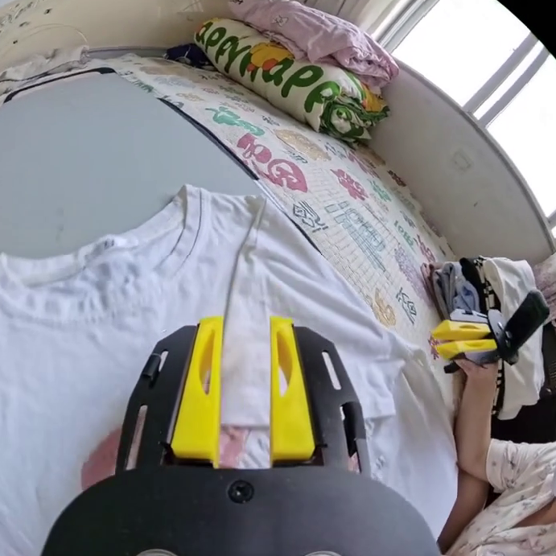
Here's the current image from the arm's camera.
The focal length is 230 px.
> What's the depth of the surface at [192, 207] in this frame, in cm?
Approx. 33.7 centimeters.
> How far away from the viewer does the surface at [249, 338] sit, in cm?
Approx. 27.7 centimeters.
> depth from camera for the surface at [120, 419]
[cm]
Approx. 15.8 centimeters.
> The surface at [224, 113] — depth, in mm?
Approx. 726 millimeters.
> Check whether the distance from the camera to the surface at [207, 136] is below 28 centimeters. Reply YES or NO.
NO.
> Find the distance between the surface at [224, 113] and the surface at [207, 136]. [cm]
Approx. 31.6 centimeters.
